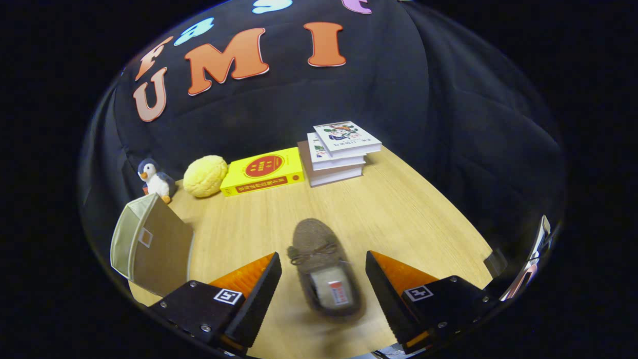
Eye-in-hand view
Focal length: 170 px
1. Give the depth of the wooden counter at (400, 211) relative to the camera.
13.7 inches
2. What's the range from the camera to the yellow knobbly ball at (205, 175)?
16.8 inches
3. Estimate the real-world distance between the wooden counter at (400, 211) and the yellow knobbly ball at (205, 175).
21.5 inches
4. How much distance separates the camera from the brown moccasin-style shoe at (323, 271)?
7.9 inches
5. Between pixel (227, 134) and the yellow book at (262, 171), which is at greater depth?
Pixel (227, 134)
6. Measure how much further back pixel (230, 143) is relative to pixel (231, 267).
15.6 inches
